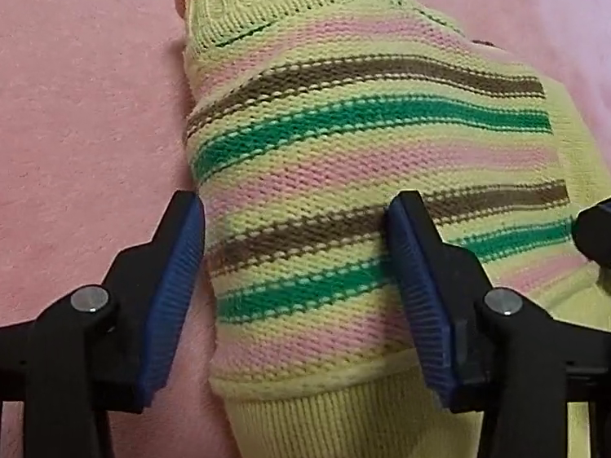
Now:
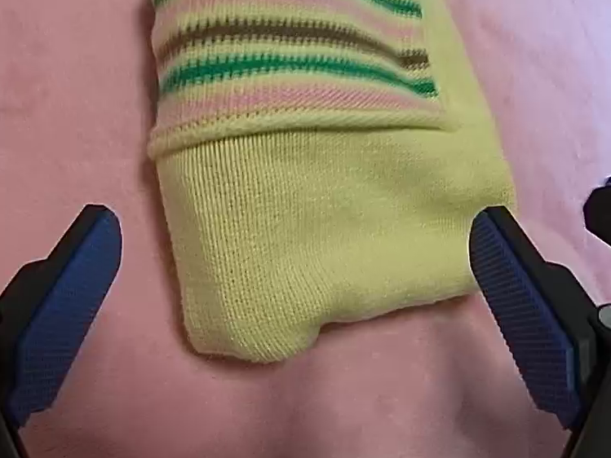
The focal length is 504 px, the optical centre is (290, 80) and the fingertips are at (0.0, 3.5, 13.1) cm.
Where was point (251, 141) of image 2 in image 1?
[355, 392]
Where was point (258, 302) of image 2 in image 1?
out of view
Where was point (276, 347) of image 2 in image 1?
out of view
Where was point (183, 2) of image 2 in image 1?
[236, 192]
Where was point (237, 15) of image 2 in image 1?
[318, 209]
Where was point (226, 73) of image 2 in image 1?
[310, 301]
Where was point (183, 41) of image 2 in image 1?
[243, 252]
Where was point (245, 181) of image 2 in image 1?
[350, 440]
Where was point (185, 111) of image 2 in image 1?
[256, 354]
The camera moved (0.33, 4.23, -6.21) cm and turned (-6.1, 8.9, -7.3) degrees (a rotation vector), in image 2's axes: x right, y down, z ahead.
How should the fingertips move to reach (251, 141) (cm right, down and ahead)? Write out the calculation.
Match in image 1: (355, 392)
Lens distortion: too large to triangulate
Depth by eye ≈ 17.3 cm
Right of the camera = (x - centre x) * depth / focal length = (251 - 290) * 17.3 / 504 = -1.3 cm
Down from the camera = (y - centre y) * depth / focal length = (141 - 80) * 17.3 / 504 = 2.1 cm
From the fingertips = (right, down, depth) - fingertips = (-1.3, 2.1, 17.3) - (0.0, 3.5, 13.1) = (-1.3, -1.4, 4.2) cm
If I closed now, would that point be between the fingertips? no
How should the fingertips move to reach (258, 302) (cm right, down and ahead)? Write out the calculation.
Match in image 1: out of view, so can't triangulate
Depth by eye ≈ 16.5 cm
Right of the camera ≈ -1.1 cm
Down from the camera ≈ 7.8 cm
From the fingertips = (right, down, depth) - fingertips = (-1.1, 7.8, 16.5) - (0.0, 3.5, 13.1) = (-1.1, 4.3, 3.4) cm
If I closed now, would that point be between the fingertips? no
